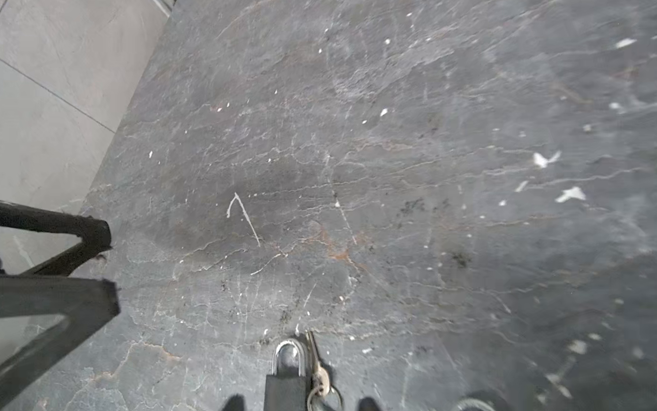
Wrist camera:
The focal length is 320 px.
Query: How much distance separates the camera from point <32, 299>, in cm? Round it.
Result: The camera is 9 centimeters from point <32, 299>.
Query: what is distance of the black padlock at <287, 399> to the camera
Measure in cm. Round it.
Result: Roughly 19 centimeters from the viewpoint.
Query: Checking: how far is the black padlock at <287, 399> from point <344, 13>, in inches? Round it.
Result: Roughly 13 inches in a straight line.
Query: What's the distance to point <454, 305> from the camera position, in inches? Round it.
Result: About 7 inches.
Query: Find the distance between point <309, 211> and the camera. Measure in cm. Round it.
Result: About 26 centimeters from the camera.
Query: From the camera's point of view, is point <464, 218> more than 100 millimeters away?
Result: yes
